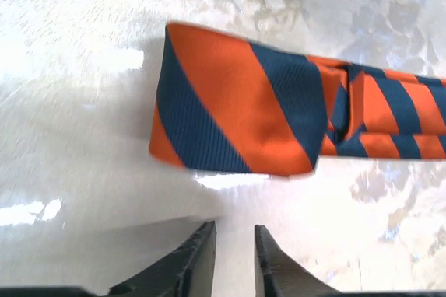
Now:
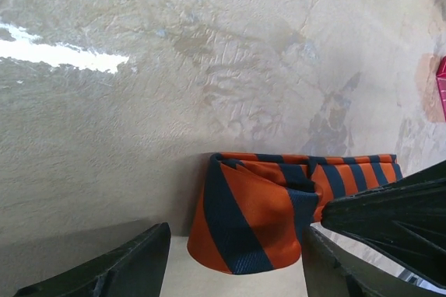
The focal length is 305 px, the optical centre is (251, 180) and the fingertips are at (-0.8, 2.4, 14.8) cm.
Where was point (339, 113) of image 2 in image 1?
[407, 9]
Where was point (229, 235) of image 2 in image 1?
[178, 116]
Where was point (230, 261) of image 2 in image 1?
[179, 149]
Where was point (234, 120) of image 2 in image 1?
out of view
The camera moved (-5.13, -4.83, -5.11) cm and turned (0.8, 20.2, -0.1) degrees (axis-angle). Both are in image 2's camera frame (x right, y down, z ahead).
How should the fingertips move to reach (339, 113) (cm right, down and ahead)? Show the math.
In image 1: (407, 9)
Lens distortion: small
Corrected for the turn = (407, 9) rotated by (-0.8, -20.2, 0.1) degrees = (287, 32)
Disparity in y = 32 - 113 = -81 px
Pixels from centre = 32 - 180 = -148 px
Depth = (focal length × move down - pixels from centre × move ahead) / disparity = (305 × (-4.83) - (-148) × (-5.11)) / (-81) = (-1473.15 - 756.28) / (-81) = -2229.43 / (-81) = 27.5 cm
Right of the camera ≈ 8.1 cm
Down from the camera ≈ -6.1 cm
From the fingertips = (right, down, depth) - fingertips = (8.1, -6.1, 27.5) - (-0.8, 2.4, 14.8) = (8.9, -8.5, 12.7) cm
Would closing now pinch that exact spot? no
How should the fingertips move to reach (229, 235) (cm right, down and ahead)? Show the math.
In image 1: (178, 116)
Lens distortion: small
Corrected for the turn = (178, 116) rotated by (-0.8, -20.2, 0.1) degrees = (49, 110)
Disparity in x = 49 - 229 = -180 px
Pixels from centre = 49 - 251 = -202 px
Depth = (focal length × move right - pixels from centre × move ahead) / disparity = (305 × (-5.13) - (-202) × (-5.11)) / (-180) = (-1564.65 - 1032.22) / (-180) = -2596.87 / (-180) = 14.4 cm
Right of the camera = (x - centre x) × depth / focal length = (229 - 251) × 14.4 / 305 = -1.0 cm
Down from the camera = (y - centre y) × depth / focal length = (235 - 180) × 14.4 / 305 = 2.6 cm
From the fingertips = (right, down, depth) - fingertips = (-1.0, 2.6, 14.4) - (-0.8, 2.4, 14.8) = (-0.2, 0.2, -0.4) cm
Would closing now pinch that exact spot? yes
